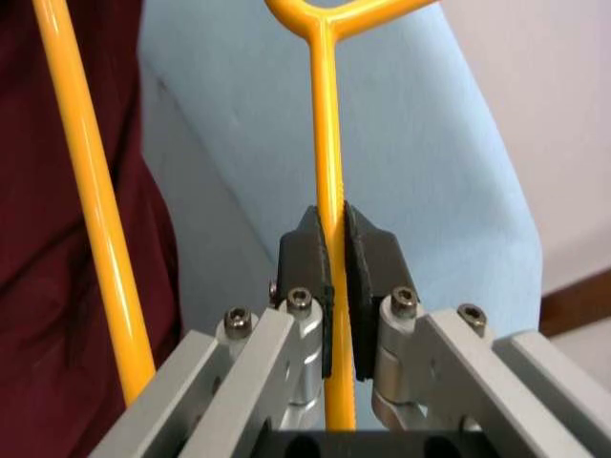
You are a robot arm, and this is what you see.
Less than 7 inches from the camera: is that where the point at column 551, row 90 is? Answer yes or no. no
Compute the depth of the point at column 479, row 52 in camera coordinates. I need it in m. about 0.480 metres
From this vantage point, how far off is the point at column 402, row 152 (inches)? about 17.4 inches
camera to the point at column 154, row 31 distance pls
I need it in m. about 0.512 metres
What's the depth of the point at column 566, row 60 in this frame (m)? about 0.446 metres
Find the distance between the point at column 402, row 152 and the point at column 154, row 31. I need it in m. about 0.430 metres
